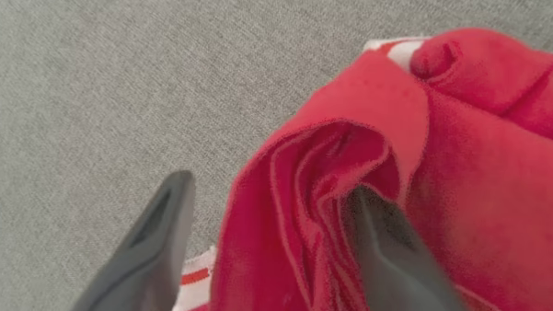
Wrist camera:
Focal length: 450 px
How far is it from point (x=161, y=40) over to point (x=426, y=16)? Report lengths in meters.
around 0.107 metres

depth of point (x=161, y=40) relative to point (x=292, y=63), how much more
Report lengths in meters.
around 0.026 metres

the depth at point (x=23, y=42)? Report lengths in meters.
around 0.229 metres

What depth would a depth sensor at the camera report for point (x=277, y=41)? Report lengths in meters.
around 0.165 metres

